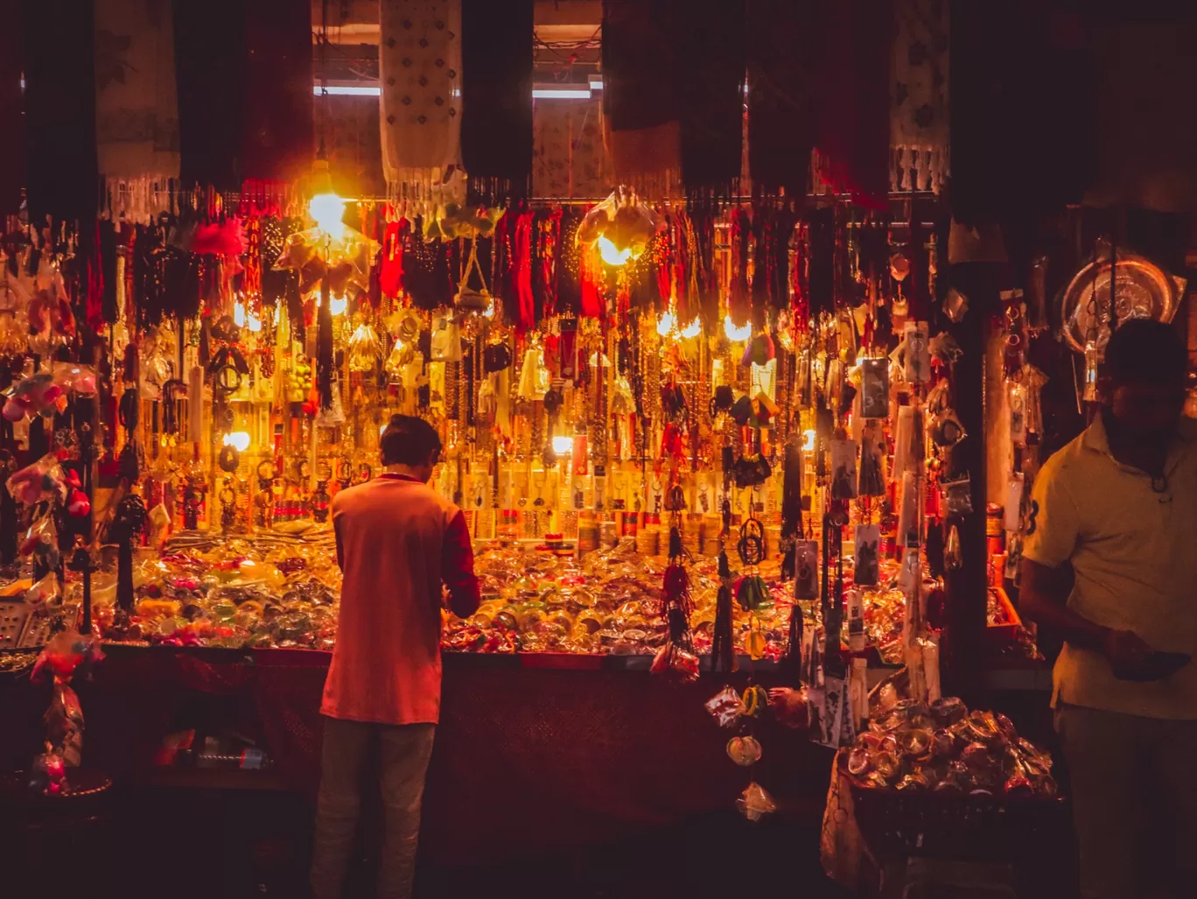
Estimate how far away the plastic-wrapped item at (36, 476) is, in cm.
325.0
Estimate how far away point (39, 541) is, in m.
3.34
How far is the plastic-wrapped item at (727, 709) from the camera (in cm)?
327.3
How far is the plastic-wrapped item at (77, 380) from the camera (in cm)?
329.9
